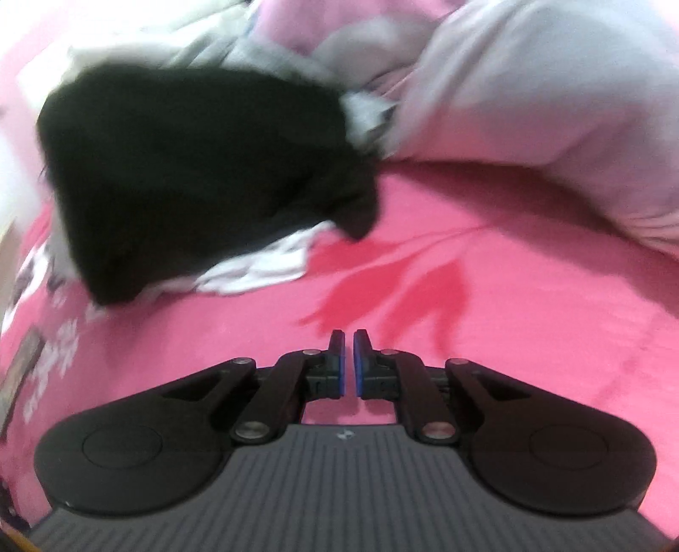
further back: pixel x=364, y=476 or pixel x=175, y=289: pixel x=175, y=289
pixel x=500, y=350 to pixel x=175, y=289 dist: 24.2 centimetres
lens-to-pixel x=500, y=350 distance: 15.6 centimetres
